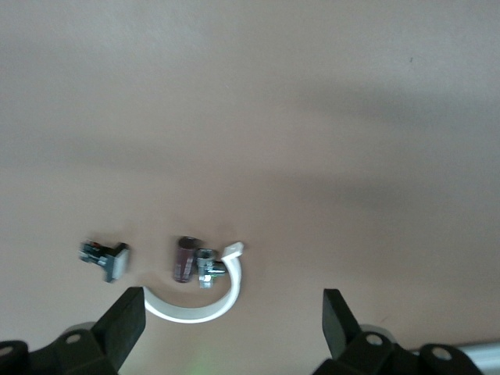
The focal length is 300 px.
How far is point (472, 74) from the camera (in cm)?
33.0
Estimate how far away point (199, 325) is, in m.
0.49
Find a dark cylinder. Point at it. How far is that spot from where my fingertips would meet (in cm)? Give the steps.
Where the fingertips would meet: pixel (233, 305), depth ≈ 16.4 cm
Dark cylinder: pixel (183, 260), depth ≈ 41.2 cm
Ahead = object depth − fingertip depth = 41.2 − 16.4 = 24.8 cm
Right of the fingertips ≈ -8.3 cm
Down from the fingertips ≈ 3.3 cm
Straight-line distance = √(ahead² + right² + down²) = √(24.8² + (-8.3)² + 3.3²) = 26.4 cm
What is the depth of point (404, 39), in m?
0.32
